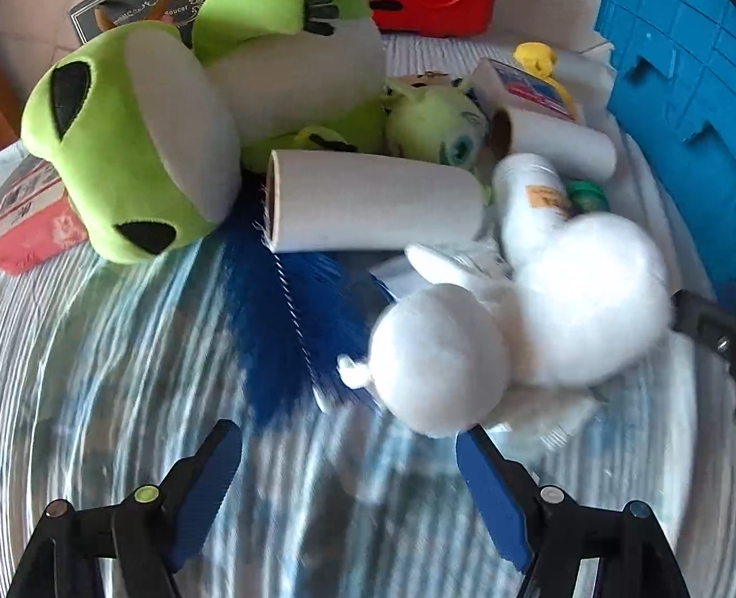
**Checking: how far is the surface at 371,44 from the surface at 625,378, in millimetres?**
Around 235 millimetres.

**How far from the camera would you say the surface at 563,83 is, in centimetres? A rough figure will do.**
The depth is 33 centimetres.

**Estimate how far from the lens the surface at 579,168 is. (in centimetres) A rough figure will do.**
Its depth is about 20 centimetres.

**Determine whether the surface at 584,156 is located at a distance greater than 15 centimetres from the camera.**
yes

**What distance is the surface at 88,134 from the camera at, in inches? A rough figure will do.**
Roughly 3 inches.

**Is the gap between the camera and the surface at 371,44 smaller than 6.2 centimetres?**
no

